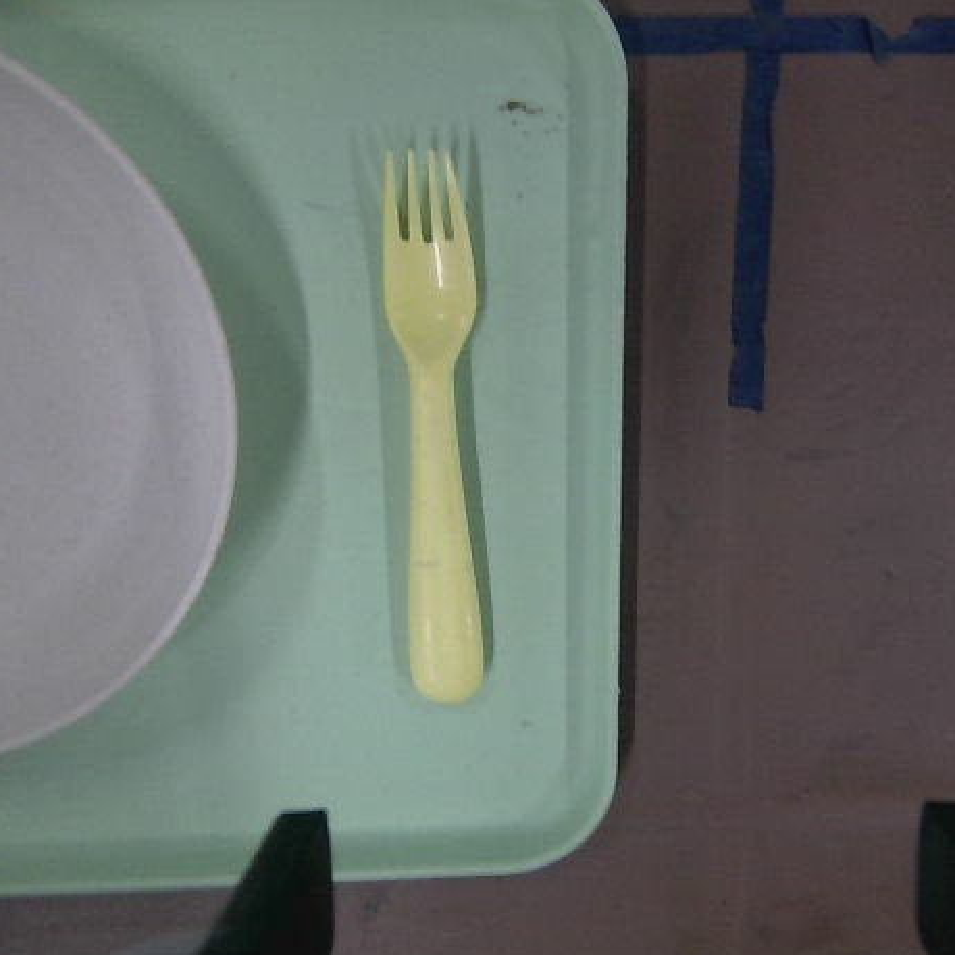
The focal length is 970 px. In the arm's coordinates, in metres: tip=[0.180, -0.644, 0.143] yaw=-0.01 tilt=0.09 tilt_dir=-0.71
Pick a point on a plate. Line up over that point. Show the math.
Plate: pixel (59, 419)
Where the gripper would land: (558, 600)
Offset right in the image ≈ -0.139 m
Offset up in the image ≈ 0.060 m
Image right, in the arm's axes = (cos(yaw), sin(yaw)) = (cos(-0.01), sin(-0.01)) = (1.000, -0.010)
Image up, in the arm's axes = (-sin(yaw), cos(yaw)) = (0.010, 1.000)
Move = offset right × image right + offset up × image up = -0.139 × (1.000, -0.010) + 0.060 × (0.010, 1.000) = (-0.138, 0.061) m
New position = tip + move = (0.180, -0.644) + (-0.138, 0.061) = (0.042, -0.583) m
Length of the move = √((-0.138)² + 0.061²) = 0.151 m
Already lined up (within 0.02 m)? 0.151 ≥ 0.02, so no
